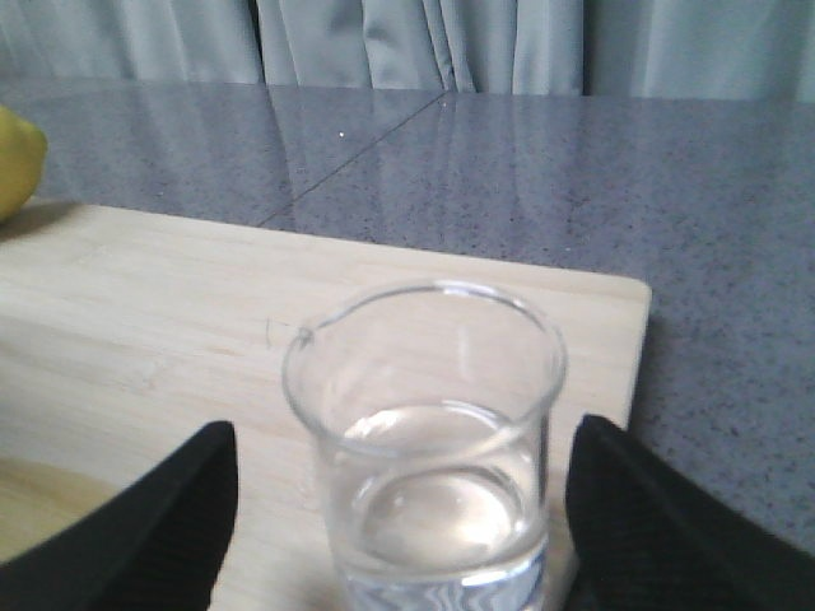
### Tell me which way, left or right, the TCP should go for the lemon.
Left

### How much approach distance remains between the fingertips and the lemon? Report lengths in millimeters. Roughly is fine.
219 millimetres

